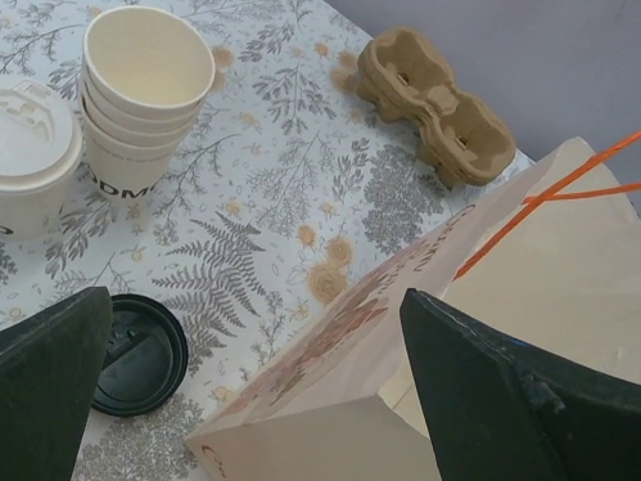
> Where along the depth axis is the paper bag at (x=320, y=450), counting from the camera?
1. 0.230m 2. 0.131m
1.
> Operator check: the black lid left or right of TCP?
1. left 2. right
1.
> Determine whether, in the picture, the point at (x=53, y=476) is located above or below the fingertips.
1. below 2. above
1.
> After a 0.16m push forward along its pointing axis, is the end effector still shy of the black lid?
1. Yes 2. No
2.
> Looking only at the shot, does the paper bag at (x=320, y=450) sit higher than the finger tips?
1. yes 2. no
2.
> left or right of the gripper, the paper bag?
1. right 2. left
1.
